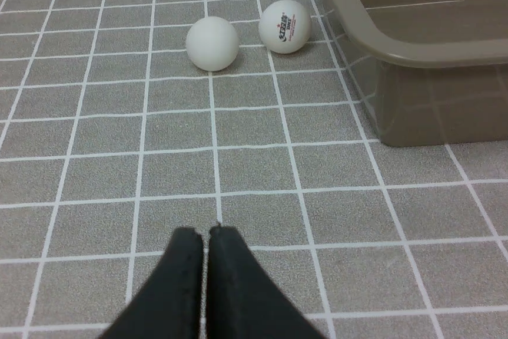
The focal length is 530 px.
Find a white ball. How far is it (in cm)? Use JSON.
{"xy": [213, 36], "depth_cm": 37.7}
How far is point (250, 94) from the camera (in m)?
0.375
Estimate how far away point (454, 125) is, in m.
0.315
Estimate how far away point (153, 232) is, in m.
0.287
